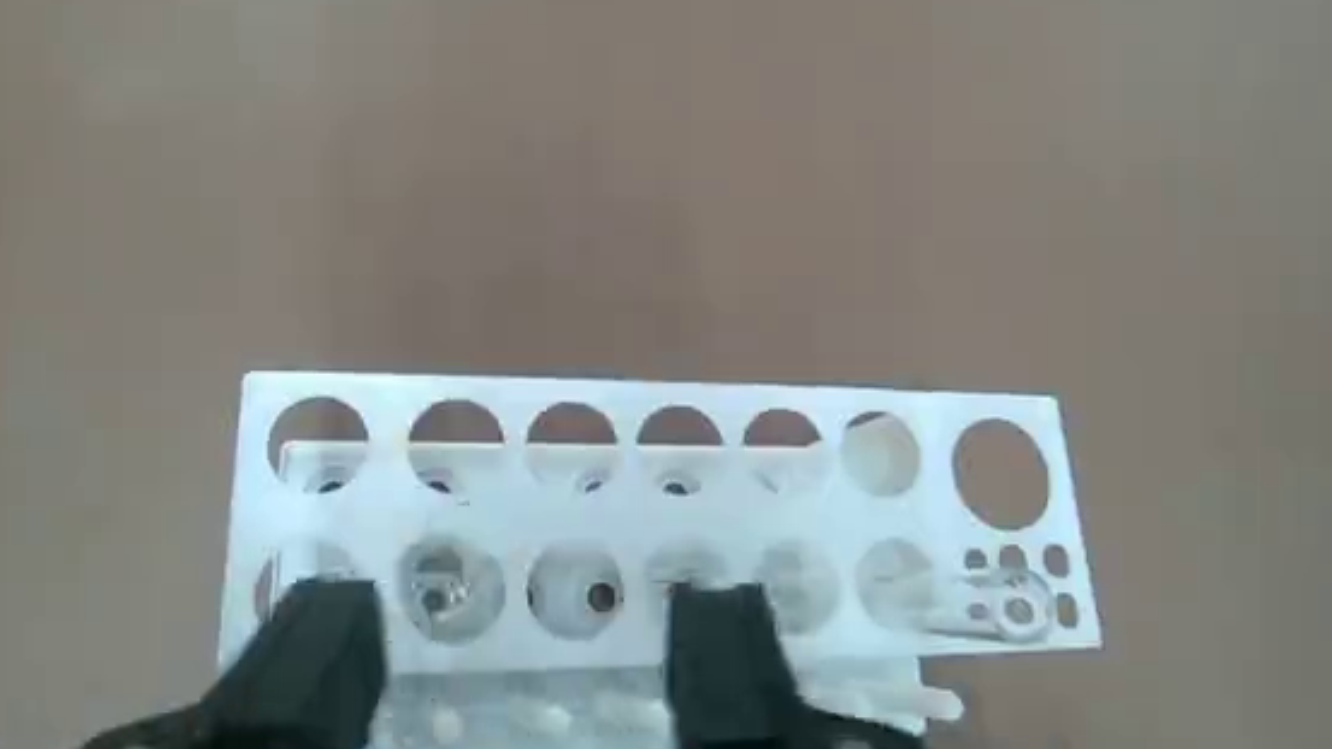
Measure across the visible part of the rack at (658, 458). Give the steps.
Real size ≈ 22.0 cm
Edges: (224, 568), (1091, 592)
Apparent size = √((1091 - 224)² + (592 - 568)²) = 867 px
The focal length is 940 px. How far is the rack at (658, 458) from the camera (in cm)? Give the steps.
Distance from the camera = focal length × real size / apparent size = 940 × 22.0 / 867 = 23.9 cm
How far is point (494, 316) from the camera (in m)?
0.34
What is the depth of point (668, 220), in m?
0.36
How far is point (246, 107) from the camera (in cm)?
33.9
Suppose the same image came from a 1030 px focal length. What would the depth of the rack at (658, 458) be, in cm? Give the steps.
Distance from the camera = focal length × real size / apparent size = 1030 × 22.0 / 867 = 26.1 cm
